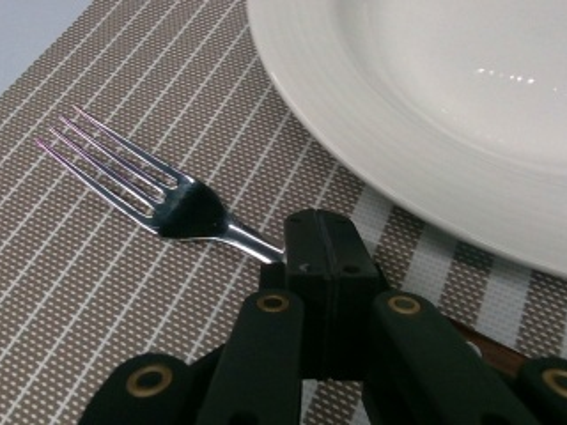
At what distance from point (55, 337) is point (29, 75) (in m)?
0.115

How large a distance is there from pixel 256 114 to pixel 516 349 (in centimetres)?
11.6

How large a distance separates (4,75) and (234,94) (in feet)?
0.335

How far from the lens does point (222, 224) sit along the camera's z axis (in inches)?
5.02

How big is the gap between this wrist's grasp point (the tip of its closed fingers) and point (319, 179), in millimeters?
32

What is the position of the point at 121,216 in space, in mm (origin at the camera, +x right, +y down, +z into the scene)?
(-56, 2, 132)

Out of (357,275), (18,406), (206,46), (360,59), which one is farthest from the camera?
(206,46)

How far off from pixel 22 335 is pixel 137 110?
89 millimetres

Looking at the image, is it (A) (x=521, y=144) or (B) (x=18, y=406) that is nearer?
(B) (x=18, y=406)

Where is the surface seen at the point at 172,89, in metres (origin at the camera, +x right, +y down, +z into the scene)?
(-0.045, -0.050, 0.156)

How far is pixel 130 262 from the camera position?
12.4 cm

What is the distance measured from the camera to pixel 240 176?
0.138 metres

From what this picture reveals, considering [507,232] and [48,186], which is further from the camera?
[48,186]

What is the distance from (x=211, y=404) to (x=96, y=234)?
98mm

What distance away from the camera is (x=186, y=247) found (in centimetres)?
12.6

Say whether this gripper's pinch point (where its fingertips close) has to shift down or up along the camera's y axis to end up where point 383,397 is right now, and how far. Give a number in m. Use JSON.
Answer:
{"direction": "down", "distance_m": 0.025}

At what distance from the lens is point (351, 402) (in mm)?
106

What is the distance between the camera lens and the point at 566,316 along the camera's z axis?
0.114 m

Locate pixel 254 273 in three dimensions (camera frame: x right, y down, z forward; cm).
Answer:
(-0.9, 1.9, 12.2)

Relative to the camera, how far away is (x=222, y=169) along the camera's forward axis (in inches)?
5.48

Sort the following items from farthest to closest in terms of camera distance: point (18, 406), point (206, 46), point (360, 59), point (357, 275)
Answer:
point (206, 46) → point (360, 59) → point (18, 406) → point (357, 275)

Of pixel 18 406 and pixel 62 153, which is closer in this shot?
pixel 18 406

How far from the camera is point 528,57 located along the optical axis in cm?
15.0

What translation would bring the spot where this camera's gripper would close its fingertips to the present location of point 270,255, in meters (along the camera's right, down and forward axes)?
(-0.011, 0.005, 0.008)

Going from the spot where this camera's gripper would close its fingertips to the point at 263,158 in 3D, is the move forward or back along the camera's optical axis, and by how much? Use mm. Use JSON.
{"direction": "forward", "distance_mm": 28}

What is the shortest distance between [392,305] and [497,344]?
0.060 metres

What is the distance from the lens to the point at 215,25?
17.2cm
